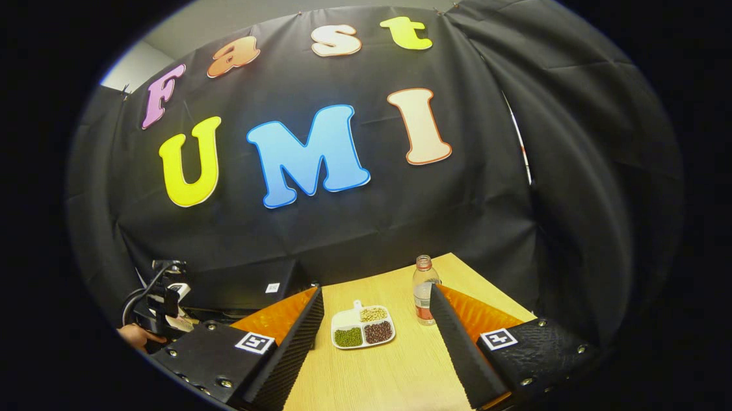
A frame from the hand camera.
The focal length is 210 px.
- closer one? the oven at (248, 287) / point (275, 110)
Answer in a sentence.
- Of the oven at (248, 287) and point (275, 110), the one in front from the camera's view is the oven at (248, 287).
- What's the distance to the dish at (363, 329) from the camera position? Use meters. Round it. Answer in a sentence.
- The dish at (363, 329) lies at roughly 0.43 meters from the camera.
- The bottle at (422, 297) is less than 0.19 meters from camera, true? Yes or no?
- No.
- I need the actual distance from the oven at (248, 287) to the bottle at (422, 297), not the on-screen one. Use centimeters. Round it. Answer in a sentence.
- The oven at (248, 287) and the bottle at (422, 297) sit about 42 centimeters from each other.
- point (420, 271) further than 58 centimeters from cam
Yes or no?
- No.
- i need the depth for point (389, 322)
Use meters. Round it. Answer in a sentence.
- From the viewpoint of this photo, point (389, 322) is 0.44 meters away.
